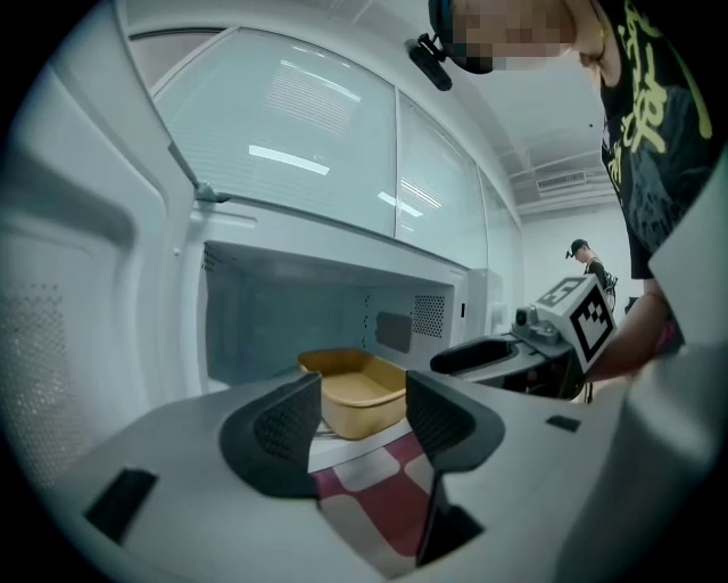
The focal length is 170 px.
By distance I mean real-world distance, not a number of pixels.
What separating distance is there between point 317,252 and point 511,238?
286.5cm

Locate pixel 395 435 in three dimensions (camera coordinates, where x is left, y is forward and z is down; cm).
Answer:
(-3.6, 16.9, 17.6)

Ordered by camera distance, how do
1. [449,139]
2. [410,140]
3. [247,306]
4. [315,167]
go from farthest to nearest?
[449,139] → [410,140] → [315,167] → [247,306]

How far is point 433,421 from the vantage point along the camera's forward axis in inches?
2.45

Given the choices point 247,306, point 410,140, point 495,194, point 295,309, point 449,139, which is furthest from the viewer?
point 495,194

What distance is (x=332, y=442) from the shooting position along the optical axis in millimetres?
142

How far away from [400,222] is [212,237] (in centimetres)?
73.3

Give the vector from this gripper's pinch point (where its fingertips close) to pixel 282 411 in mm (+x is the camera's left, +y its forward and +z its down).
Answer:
(41, -53, -4)

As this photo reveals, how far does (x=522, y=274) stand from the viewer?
2285mm

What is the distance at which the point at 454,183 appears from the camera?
1.05m

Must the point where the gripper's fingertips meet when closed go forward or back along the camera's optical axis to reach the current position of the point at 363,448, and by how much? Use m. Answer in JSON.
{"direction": "forward", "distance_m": 0.037}

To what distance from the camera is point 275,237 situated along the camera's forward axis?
0.11m

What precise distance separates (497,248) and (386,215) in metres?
1.56

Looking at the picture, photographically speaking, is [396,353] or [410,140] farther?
[410,140]

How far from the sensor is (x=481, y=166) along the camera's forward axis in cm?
146.9

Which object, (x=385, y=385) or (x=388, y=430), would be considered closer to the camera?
(x=388, y=430)

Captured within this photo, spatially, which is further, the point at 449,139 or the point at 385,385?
the point at 449,139

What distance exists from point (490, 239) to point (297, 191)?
1.70 meters

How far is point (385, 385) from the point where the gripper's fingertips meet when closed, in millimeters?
159

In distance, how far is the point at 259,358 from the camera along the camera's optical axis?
0.31 meters

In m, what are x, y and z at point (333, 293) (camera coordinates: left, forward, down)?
(0.077, 0.413, 0.008)

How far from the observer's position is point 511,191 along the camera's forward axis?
2246mm

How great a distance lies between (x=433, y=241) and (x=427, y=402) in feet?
2.97

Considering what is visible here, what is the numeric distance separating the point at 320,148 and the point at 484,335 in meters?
0.73

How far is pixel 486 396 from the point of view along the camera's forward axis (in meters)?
0.05

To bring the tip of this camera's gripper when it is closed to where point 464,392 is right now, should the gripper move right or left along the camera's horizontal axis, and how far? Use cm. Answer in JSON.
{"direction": "right", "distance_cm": 3.2}

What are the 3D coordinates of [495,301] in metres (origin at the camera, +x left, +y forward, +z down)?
(-0.215, 0.244, 0.019)
